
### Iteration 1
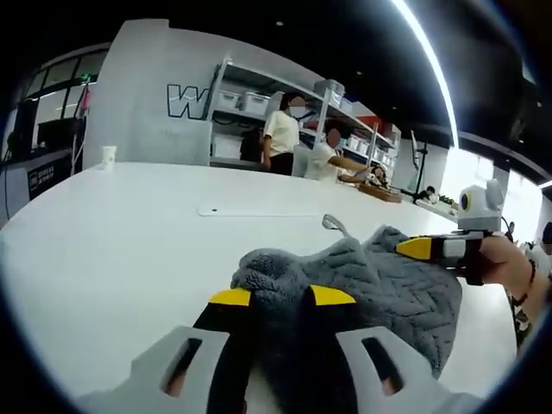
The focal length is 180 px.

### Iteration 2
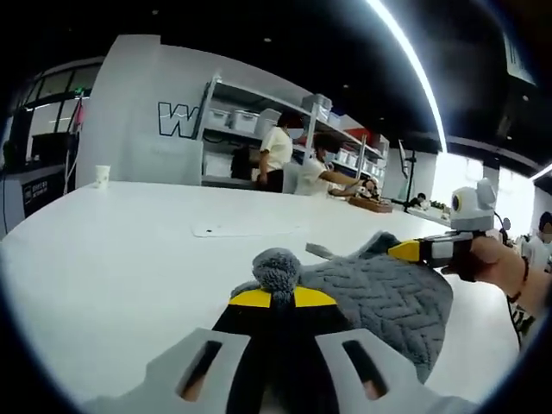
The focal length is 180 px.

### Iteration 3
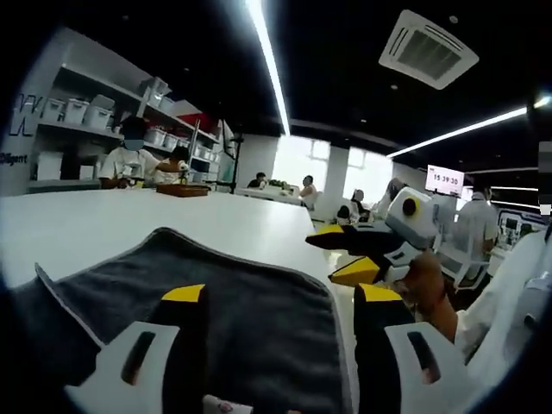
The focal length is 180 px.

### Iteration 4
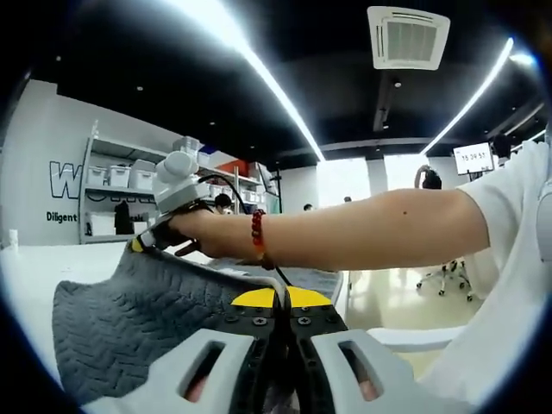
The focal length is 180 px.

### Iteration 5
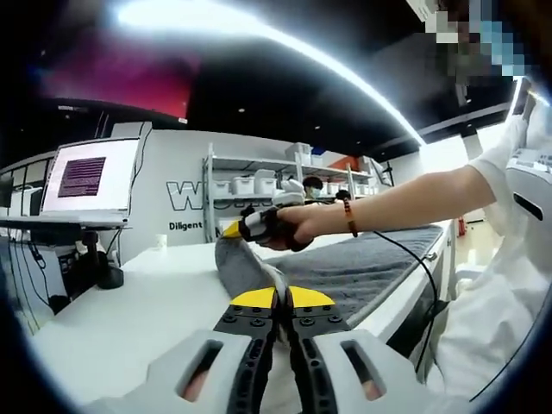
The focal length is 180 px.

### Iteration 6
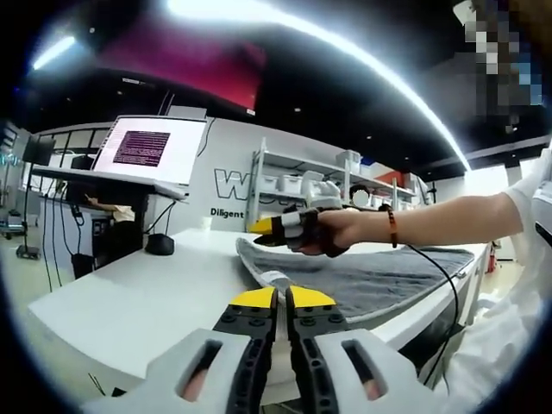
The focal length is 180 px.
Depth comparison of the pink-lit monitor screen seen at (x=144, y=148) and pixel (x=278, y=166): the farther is pixel (x=278, y=166).
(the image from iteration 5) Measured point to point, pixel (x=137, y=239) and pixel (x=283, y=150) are 10.6 feet apart.
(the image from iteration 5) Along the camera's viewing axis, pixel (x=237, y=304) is 0.3 feet out.
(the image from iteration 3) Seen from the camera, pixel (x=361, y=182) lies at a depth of 17.8 feet.
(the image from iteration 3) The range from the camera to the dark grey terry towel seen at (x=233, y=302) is 0.6 feet.
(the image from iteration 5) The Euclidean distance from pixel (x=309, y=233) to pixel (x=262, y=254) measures 0.9 feet.
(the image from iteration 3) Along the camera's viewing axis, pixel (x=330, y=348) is 0.5 feet out.
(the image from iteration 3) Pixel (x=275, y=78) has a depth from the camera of 7.4 feet.
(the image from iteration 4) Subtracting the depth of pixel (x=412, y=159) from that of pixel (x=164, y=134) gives -6.0 feet.
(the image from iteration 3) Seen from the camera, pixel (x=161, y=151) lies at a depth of 8.2 feet.
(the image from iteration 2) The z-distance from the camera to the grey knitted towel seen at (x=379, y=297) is 0.4 feet.
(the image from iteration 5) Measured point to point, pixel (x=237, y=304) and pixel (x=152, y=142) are 10.3 feet apart.
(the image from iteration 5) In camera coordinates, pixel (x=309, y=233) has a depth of 1.0 feet.
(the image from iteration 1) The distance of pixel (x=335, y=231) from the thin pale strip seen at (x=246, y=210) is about 0.6 feet.
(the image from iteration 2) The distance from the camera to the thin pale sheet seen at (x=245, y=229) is 1.2 feet.
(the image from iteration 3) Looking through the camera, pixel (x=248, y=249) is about 1.3 feet away.
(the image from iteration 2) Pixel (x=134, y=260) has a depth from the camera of 0.6 feet.
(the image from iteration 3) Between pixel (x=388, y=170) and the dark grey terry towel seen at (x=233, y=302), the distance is 21.5 feet.
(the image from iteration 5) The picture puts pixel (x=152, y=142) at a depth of 7.4 feet.
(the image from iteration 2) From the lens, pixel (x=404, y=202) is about 5.7 feet away.
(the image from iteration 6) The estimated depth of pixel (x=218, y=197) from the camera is 9.1 feet.
